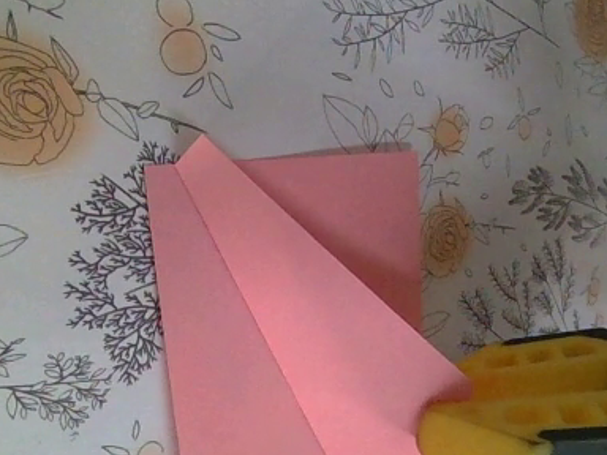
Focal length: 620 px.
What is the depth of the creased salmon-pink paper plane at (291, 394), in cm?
18.4
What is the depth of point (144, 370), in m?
0.155
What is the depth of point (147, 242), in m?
0.152
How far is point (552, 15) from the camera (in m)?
0.252
